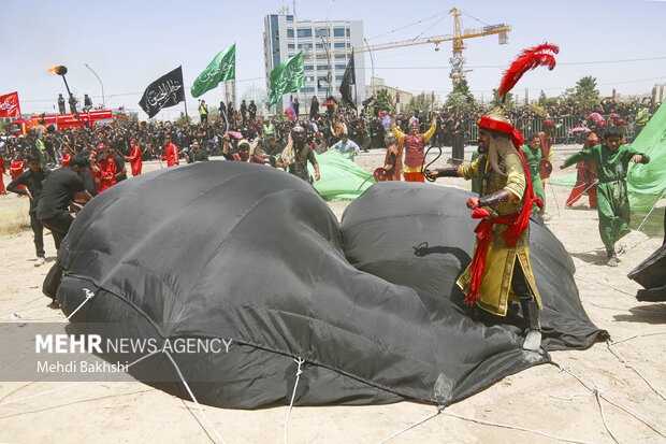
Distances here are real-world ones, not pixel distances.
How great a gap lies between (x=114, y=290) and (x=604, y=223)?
6.12 metres

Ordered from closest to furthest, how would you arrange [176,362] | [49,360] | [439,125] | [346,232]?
[176,362] < [49,360] < [346,232] < [439,125]

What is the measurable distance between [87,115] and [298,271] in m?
29.8

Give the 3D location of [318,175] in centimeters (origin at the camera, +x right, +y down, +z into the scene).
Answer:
(-29, -93, 1020)

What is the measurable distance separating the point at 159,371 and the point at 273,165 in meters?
8.46

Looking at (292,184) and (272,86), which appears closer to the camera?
(292,184)

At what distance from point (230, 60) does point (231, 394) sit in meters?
13.7

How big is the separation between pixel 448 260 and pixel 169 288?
7.42 ft

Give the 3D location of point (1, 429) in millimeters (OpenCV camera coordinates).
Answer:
(-2063, 1291, 3148)

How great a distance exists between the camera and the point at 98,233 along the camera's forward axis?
13.9 ft

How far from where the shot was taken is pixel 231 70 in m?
15.5

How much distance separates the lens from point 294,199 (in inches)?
174

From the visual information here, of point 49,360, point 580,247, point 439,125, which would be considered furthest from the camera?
point 439,125

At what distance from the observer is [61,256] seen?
457 cm

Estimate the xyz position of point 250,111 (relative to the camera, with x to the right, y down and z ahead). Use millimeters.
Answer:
(-4092, -5510, 25188)

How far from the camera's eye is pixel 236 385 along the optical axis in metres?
3.32

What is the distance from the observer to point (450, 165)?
1791cm

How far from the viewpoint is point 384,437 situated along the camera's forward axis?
9.94 ft

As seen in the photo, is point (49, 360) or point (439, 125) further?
point (439, 125)

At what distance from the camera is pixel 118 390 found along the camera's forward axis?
3.59 metres

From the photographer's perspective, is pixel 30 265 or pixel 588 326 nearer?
pixel 588 326

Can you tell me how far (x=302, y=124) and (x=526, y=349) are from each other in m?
20.8

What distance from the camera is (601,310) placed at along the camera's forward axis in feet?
16.9
